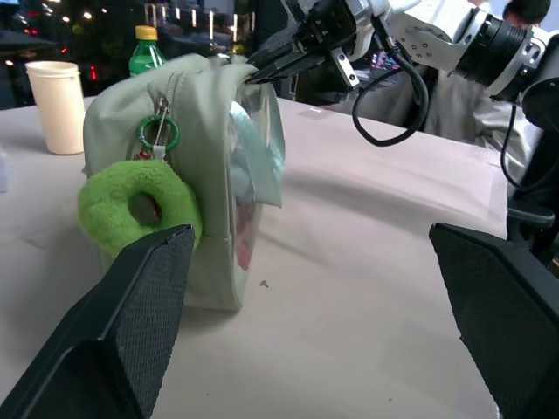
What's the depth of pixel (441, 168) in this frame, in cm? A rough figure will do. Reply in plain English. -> Roughly 55 cm from the viewpoint.
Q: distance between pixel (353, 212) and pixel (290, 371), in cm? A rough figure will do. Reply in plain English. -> 22 cm or so.
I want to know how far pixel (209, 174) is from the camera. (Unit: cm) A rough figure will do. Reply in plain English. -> 19 cm or so.
